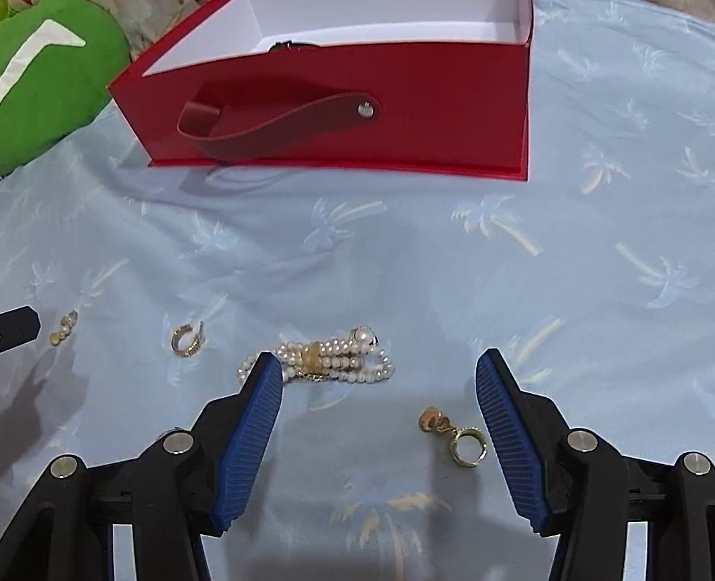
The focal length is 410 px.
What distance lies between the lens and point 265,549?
13.3 cm

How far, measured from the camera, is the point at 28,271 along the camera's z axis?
27.9 centimetres

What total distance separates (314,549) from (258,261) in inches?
6.10

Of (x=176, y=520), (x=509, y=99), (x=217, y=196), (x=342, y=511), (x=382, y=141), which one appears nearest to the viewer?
(x=176, y=520)

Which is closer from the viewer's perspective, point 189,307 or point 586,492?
point 586,492

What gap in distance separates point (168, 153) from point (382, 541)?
33.6 centimetres

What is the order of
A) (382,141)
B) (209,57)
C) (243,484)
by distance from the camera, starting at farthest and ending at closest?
1. (209,57)
2. (382,141)
3. (243,484)

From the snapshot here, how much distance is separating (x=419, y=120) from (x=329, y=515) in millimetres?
211

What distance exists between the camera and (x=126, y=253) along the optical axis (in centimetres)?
26.0

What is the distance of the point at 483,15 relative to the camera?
353 mm

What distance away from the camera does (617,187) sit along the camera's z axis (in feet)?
0.724

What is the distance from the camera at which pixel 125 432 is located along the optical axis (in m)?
0.173

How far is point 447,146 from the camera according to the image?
241 millimetres

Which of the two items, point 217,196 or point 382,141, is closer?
point 382,141

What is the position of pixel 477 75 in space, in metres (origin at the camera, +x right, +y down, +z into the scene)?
(0.063, -0.112, 0.191)

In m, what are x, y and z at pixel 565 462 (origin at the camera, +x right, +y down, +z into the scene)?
(0.042, 0.036, 0.073)

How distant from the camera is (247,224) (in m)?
0.254

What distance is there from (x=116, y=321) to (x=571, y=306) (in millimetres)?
250

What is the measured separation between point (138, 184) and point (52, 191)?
0.154 m

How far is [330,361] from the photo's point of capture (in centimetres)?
17.0

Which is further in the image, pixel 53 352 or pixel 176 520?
pixel 53 352

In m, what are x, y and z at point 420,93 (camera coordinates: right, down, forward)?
(0.035, -0.110, 0.213)

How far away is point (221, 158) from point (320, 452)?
20.0 cm
